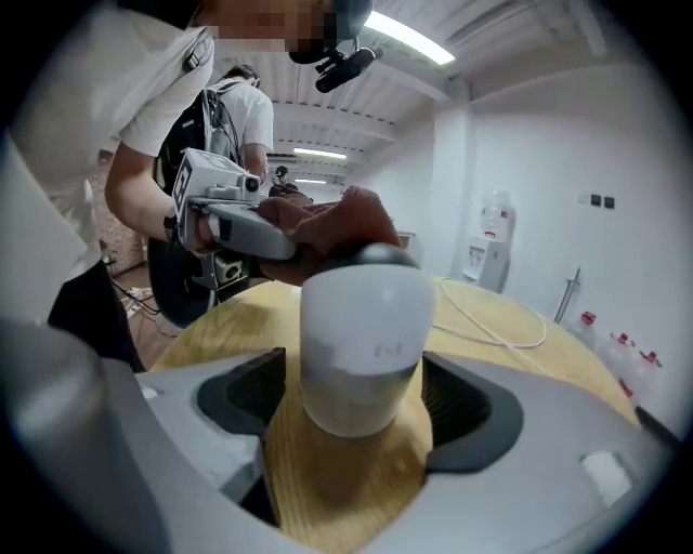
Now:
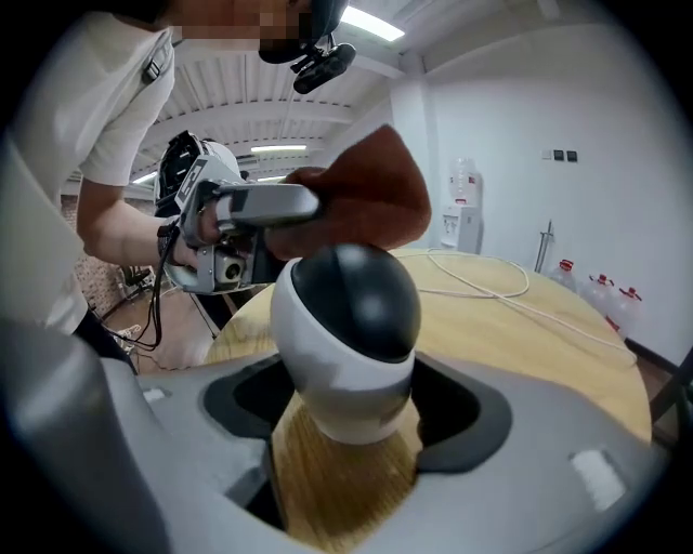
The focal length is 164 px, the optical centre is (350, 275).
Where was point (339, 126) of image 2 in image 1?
[381, 141]
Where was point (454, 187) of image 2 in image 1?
[485, 219]
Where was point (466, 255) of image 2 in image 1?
[483, 292]
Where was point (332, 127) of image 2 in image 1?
[374, 141]
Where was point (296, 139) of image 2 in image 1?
[338, 147]
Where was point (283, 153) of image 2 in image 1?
[323, 159]
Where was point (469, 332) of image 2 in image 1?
hidden
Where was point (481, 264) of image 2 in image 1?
[497, 305]
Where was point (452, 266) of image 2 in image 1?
[464, 301]
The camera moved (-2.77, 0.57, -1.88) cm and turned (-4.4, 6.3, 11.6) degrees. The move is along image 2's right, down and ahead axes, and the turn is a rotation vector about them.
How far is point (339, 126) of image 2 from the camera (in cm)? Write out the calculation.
Same point in image 1: (381, 141)
Lens distortion: too large to triangulate
Depth by eye ≈ 294.6 cm
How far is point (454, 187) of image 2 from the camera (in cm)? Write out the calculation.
Same point in image 1: (485, 219)
Lens distortion: too large to triangulate
Depth by eye ≈ 130.0 cm
